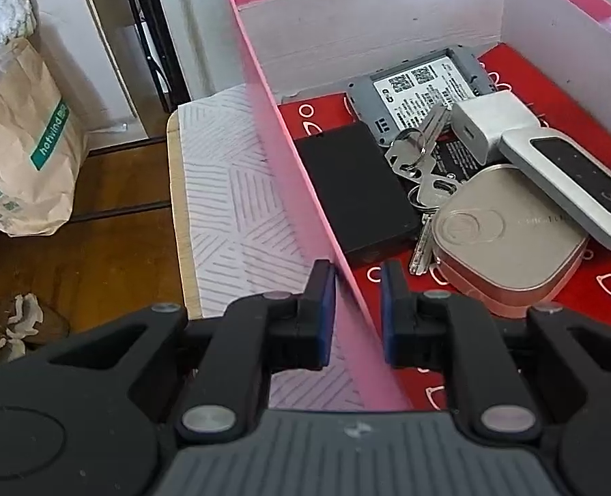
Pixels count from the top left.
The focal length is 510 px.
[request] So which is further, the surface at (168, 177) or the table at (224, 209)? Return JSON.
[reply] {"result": "surface at (168, 177)"}
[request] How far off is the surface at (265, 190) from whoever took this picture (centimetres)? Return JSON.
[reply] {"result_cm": 31.9}
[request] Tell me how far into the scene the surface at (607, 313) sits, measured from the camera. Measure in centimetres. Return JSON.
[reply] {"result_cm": 22.3}
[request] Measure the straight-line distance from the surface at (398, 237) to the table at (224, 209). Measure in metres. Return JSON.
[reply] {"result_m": 0.111}
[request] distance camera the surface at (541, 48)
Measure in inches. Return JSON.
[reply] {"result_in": 12.2}
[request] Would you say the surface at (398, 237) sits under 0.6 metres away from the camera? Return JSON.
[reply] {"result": true}
